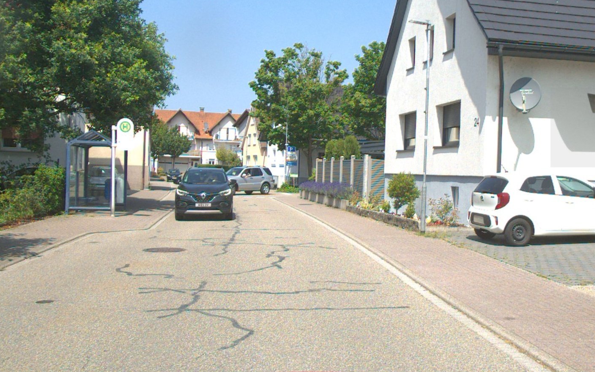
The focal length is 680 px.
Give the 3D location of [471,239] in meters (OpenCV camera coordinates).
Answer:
(3.79, 1.11, 14.80)

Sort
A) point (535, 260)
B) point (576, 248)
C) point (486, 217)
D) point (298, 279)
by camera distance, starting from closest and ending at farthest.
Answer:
point (298, 279)
point (535, 260)
point (576, 248)
point (486, 217)

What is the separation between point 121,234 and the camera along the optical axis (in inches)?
637

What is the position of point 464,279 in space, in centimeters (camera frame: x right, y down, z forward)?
(238, 127, 967)

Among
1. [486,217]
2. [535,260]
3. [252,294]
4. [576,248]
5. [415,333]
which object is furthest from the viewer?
[486,217]

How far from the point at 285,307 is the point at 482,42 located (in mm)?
11609

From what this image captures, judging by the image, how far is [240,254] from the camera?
40.7 ft

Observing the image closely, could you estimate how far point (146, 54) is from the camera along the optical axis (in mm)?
26594

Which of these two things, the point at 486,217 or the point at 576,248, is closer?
the point at 576,248

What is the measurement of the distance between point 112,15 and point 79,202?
24.2 ft

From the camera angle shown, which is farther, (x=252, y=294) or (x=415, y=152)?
(x=415, y=152)

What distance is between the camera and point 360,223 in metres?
19.2

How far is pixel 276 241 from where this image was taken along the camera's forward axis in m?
14.7

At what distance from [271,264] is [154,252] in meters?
2.60

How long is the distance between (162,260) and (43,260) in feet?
6.46

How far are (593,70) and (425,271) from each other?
32.5ft

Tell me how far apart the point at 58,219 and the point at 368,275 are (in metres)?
12.1

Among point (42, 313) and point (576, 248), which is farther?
point (576, 248)

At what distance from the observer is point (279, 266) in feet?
35.7

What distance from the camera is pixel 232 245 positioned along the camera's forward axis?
1376 centimetres

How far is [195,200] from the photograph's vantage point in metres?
21.6

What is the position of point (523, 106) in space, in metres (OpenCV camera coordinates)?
(5.78, -1.93, 17.25)

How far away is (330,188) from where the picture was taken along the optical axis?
2917 cm
